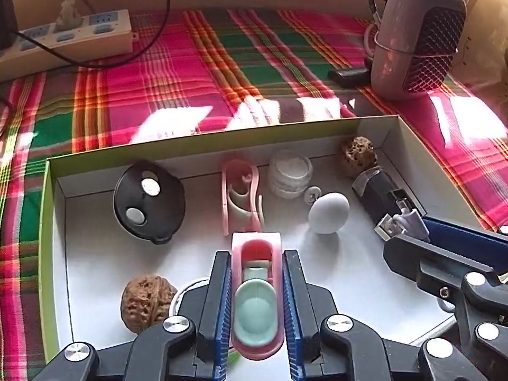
Would a right-to-left scan of this photo reach the small jar at (291, 170) before the brown nut at (147, 297)?
Options: yes | no
yes
Cutting a taut straight cable from the camera to each object, which object, the small jar at (291, 170) or the brown nut at (147, 297), gets the longer cable?
Options: the brown nut | the small jar
the small jar
Is pulling the small jar at (291, 170) to the left in the photo a way to move it away from the power strip at (103, 34)?
Options: no | yes
no
If the power strip at (103, 34) and the brown nut at (147, 297) swapped places, would the power strip at (103, 34) look smaller to the camera afterward?
Options: yes | no
no
If y coordinates were measured upward from the bottom edge of the photo, which of the brown nut at (147, 297) or the power strip at (103, 34) would have the larger y?
Options: the brown nut | the power strip
the power strip
Which side edge of the image is the brown nut at (147, 297) not close to, left or right?
Options: left | right
right
